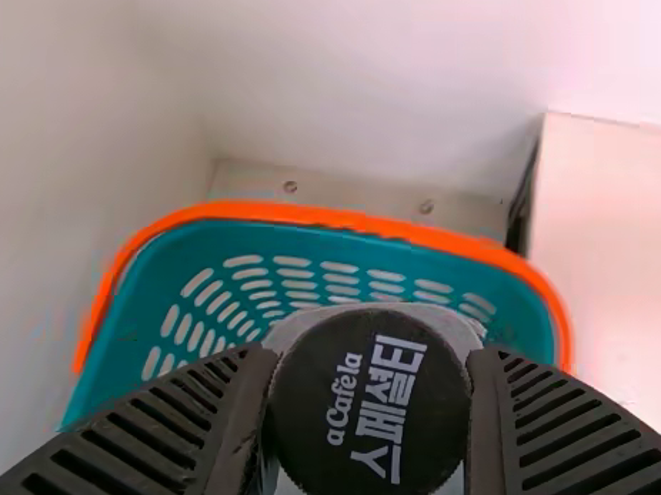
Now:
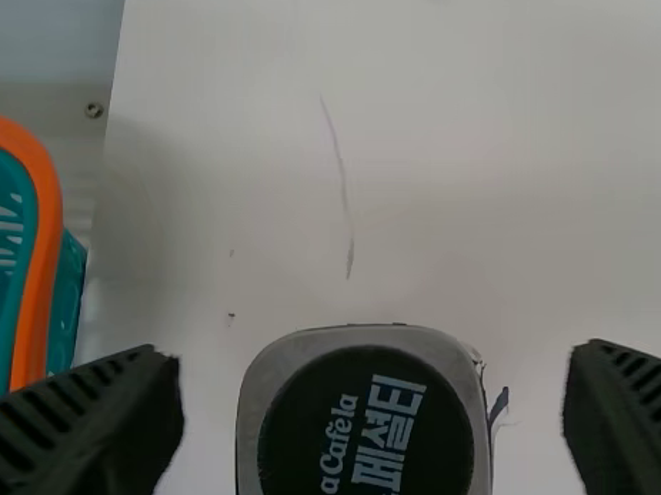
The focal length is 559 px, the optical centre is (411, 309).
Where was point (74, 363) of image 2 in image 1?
hidden
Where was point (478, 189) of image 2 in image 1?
out of view
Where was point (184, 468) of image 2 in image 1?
out of view
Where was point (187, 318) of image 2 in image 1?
hidden
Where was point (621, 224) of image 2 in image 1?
out of view
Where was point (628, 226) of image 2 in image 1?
out of view
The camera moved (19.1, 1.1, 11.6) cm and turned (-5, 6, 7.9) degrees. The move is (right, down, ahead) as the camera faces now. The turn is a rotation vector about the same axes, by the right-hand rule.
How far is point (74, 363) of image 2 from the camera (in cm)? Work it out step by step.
Same point in image 1: hidden, so can't triangulate
Depth by eye ≈ 25.8 cm
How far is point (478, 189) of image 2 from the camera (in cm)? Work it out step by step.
Same point in image 1: out of view, so can't triangulate
Depth by eye ≈ 29.5 cm
